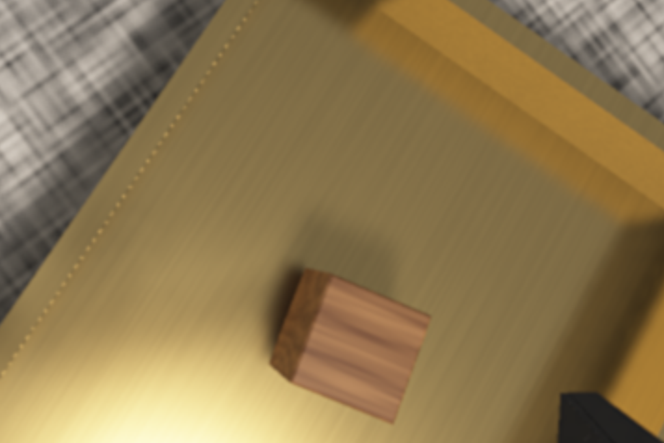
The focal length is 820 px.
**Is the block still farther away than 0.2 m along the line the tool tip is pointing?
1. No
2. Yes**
1

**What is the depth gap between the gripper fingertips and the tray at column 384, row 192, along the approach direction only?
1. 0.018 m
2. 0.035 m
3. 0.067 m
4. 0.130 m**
4

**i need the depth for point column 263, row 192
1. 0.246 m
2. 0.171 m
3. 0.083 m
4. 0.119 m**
1

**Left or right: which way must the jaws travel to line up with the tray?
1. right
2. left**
1

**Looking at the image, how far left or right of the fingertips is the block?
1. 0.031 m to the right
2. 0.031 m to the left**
1

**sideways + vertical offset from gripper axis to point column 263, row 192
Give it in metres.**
0.010 m to the right / 0.007 m up

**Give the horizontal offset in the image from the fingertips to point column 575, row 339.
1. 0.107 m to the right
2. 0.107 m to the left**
1

